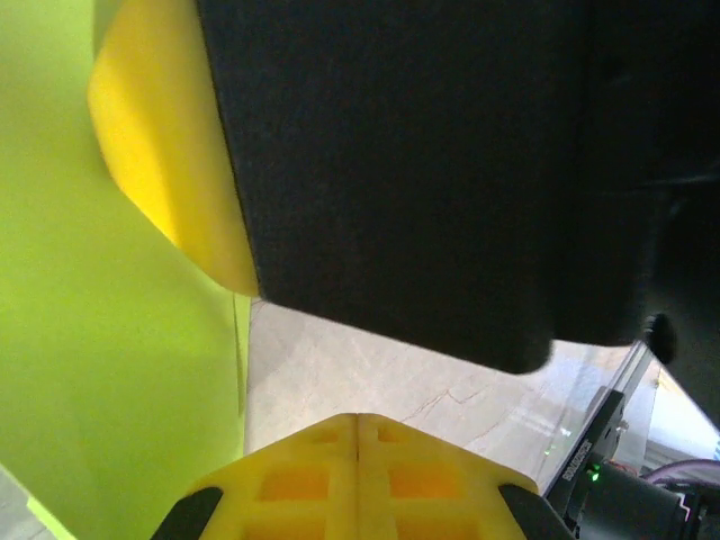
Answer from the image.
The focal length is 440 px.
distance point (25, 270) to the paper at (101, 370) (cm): 2.2
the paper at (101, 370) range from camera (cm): 7.8
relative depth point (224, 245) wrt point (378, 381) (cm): -8.7
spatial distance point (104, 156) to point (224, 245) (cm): 3.5
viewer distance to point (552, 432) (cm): 29.1
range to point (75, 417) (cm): 7.6
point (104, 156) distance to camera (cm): 6.9
